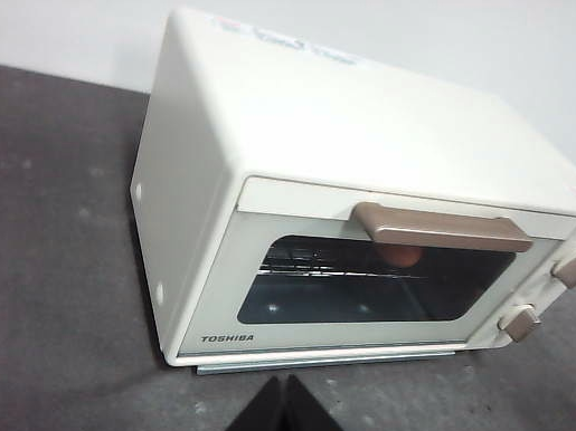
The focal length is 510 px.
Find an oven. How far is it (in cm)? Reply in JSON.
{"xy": [366, 133], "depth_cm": 34.1}
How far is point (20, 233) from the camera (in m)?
0.443
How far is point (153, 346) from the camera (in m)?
0.409
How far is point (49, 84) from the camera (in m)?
0.630
